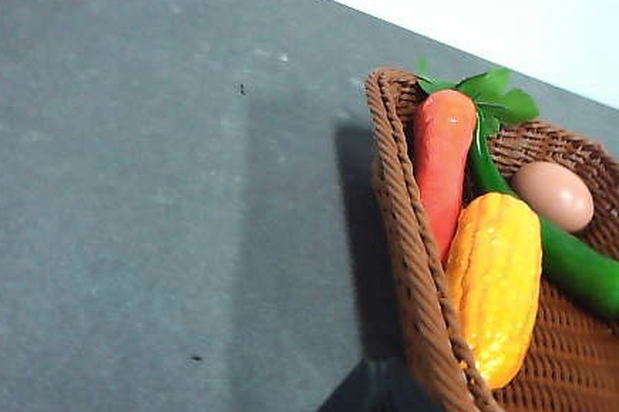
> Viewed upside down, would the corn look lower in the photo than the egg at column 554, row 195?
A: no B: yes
A
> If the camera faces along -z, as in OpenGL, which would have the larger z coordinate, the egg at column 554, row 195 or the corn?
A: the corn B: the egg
A
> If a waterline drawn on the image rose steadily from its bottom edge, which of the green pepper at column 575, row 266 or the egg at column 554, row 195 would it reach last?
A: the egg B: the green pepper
A
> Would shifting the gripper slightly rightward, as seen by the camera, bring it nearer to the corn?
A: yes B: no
A
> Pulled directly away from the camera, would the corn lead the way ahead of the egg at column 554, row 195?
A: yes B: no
B
